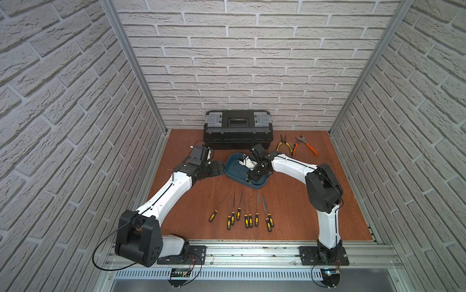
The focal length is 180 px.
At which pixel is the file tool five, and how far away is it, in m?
(246, 220), 0.842 m
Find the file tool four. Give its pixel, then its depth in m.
(239, 208), 0.880 m
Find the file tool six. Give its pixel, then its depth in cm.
(250, 225), 82.4 cm
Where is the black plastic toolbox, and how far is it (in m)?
(223, 129), 0.995 m
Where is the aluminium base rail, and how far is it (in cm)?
(220, 254), 76.8 cm
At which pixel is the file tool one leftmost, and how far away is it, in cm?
(211, 219), 84.6 cm
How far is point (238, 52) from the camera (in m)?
0.866
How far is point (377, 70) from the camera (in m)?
0.871
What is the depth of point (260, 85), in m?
1.009
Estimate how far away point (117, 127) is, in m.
0.785
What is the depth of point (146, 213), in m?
0.436
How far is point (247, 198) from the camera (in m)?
0.919
